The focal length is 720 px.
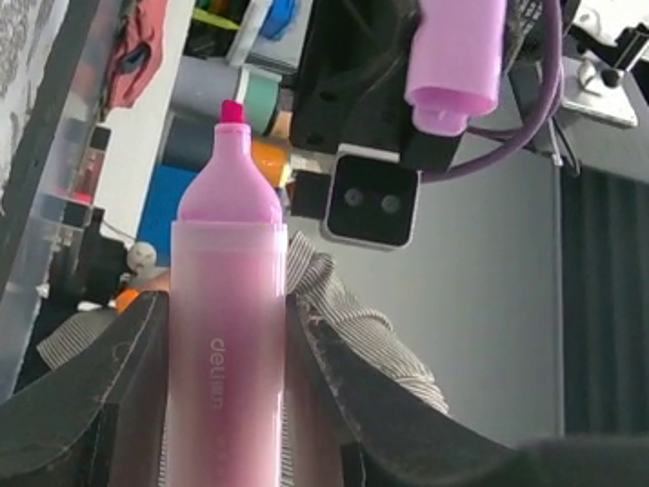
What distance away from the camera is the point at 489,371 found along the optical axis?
3.00 metres

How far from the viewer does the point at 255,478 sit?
13.8 cm

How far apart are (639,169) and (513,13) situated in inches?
32.15

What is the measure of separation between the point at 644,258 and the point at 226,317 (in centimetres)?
335.2

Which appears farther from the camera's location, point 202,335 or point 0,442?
point 202,335

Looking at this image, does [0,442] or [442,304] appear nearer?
[0,442]

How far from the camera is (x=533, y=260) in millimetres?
3310

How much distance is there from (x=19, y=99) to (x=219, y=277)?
0.16m

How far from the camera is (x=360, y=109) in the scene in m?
0.30

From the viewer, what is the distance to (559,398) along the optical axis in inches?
121.89

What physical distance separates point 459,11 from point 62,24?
0.20 metres

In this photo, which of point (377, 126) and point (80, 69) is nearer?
point (377, 126)

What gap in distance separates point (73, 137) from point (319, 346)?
519 mm

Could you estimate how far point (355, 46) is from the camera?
258 millimetres

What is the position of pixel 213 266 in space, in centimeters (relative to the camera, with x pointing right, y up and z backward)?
(-2.1, -0.4, -13.6)

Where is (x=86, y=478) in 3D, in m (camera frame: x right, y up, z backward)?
(-0.020, -0.020, -0.058)

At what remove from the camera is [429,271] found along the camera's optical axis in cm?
306.0

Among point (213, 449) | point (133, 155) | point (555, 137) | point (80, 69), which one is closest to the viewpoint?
point (213, 449)

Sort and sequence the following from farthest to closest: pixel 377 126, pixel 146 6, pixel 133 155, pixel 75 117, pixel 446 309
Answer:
pixel 446 309 > pixel 133 155 > pixel 146 6 > pixel 75 117 > pixel 377 126

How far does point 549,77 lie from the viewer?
0.36m

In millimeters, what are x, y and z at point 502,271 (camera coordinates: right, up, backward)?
(760, -120, -3219)

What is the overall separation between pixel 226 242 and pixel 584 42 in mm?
467

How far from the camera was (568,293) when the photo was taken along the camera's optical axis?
3.37m
